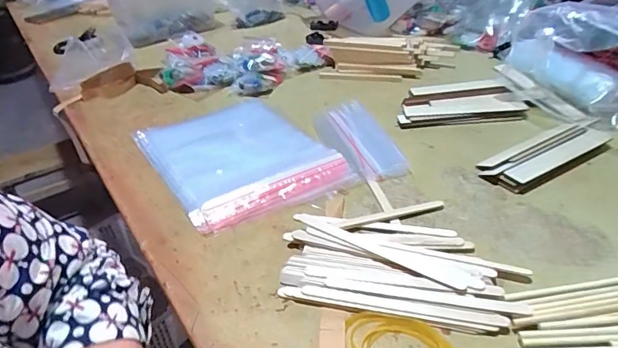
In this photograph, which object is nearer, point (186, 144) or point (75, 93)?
point (186, 144)

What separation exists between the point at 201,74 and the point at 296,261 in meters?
0.484

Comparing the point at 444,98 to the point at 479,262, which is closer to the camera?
the point at 479,262

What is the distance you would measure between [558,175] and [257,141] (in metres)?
0.363

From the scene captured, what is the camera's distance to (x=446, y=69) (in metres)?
0.759

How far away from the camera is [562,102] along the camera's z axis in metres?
0.612

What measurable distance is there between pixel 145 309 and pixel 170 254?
0.076 meters

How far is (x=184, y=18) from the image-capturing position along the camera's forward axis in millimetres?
1045

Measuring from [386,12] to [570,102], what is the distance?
391mm

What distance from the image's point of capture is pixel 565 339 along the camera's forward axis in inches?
12.35

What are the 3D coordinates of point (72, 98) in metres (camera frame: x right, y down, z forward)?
(-0.402, -0.129, 0.756)

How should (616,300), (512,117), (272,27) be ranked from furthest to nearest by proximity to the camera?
(272,27) > (512,117) > (616,300)

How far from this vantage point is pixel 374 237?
16.29 inches

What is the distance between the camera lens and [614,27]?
575 millimetres

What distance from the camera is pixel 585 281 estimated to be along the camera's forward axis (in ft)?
1.186

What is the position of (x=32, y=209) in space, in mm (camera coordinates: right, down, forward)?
(-202, 26, 324)

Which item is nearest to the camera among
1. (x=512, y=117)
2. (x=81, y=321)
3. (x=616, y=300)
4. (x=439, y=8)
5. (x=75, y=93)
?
(x=81, y=321)

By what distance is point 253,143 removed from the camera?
597 millimetres

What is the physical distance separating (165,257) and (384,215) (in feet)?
0.702

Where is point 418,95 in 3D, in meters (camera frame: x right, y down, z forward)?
(0.160, -0.114, 0.650)

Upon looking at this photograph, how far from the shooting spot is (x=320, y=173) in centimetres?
50.1

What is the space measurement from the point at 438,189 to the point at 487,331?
18.3 cm

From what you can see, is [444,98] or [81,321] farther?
[444,98]
